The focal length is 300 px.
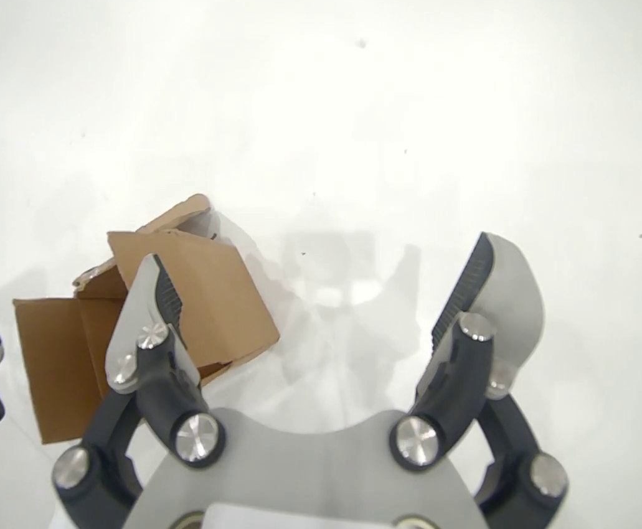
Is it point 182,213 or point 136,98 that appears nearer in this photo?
point 182,213

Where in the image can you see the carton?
(207, 301)

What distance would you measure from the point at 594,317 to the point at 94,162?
1.375 feet

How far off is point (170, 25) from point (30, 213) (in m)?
0.24

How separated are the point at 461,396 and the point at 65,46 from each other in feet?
1.53

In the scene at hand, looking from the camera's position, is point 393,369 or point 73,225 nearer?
point 393,369

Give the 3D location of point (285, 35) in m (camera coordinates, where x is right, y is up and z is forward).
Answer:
(-0.029, 0.207, 0.248)

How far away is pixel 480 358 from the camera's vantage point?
75mm

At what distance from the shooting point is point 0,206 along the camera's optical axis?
27.1 centimetres

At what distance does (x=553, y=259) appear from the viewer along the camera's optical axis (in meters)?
0.21

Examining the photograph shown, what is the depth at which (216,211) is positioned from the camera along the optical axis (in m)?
0.24

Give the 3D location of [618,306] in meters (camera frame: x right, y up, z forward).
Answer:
(0.194, -0.027, 0.201)

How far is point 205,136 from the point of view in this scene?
0.813 feet

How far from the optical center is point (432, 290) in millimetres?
215

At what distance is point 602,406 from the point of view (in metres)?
0.20

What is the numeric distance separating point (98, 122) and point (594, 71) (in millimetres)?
430

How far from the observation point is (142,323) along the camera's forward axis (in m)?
0.09
